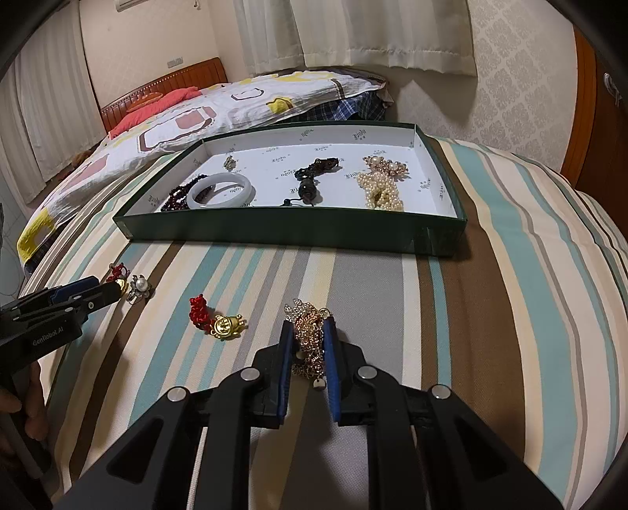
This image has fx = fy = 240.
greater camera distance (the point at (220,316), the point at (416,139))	The point at (416,139).
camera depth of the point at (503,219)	16.3cm.
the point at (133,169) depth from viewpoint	48.7cm.
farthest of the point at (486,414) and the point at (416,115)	The point at (416,115).
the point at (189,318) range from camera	13.2cm.
